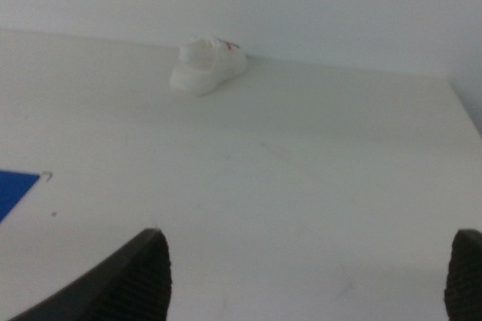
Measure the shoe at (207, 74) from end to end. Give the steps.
True size ≈ 6.9 cm
Edge pixels: (201, 95), (219, 38)
Size in pixels = sqrt((219 - 201)^2 + (95 - 38)^2) = 60 px
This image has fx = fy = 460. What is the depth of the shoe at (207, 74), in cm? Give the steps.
Depth = focal length * true size / size in pixels = 460 * 6.9 / 60 = 52.9 cm
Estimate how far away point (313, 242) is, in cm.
33.5
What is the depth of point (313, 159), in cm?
42.8
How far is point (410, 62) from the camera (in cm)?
62.6
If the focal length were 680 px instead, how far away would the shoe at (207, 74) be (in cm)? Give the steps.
Depth = focal length * true size / size in pixels = 680 * 6.9 / 60 = 78.2 cm
